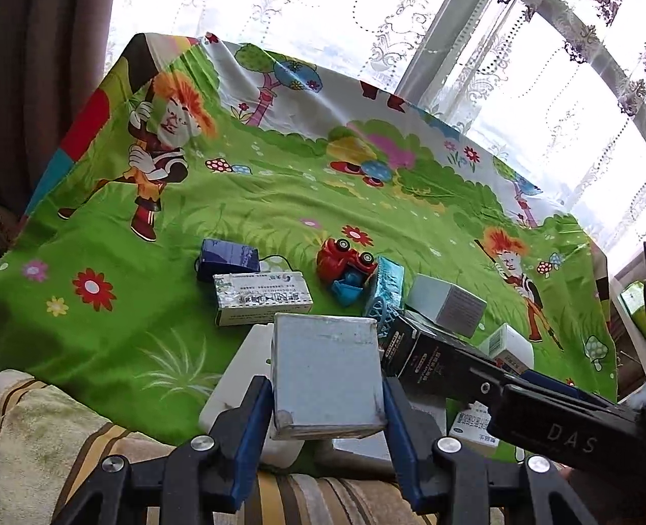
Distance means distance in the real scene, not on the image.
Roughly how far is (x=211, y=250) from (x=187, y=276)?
2.9 cm

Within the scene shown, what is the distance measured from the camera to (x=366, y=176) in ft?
1.666

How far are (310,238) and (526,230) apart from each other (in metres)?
0.505

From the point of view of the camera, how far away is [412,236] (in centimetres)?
42.5

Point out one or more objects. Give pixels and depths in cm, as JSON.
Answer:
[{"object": "plain grey box", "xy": [326, 375], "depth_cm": 10.4}, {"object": "green cloth", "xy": [90, 336], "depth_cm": 15.6}]

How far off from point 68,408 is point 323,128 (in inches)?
20.27

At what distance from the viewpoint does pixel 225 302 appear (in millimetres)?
208

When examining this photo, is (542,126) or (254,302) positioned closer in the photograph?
(254,302)

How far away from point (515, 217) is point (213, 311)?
62.8cm

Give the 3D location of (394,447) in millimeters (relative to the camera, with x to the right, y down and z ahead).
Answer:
(23, 57, 83)

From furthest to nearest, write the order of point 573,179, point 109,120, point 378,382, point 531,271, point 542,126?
point 573,179 → point 542,126 → point 531,271 → point 109,120 → point 378,382

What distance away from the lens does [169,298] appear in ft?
0.688

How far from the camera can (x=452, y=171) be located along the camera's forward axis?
0.582 meters

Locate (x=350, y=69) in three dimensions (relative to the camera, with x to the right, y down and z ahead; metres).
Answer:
(0.055, -0.398, 0.554)

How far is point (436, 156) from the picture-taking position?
1.898 feet

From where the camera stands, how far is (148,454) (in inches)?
4.30

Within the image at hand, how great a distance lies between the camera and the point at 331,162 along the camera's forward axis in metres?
0.493

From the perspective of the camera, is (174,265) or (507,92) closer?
(174,265)
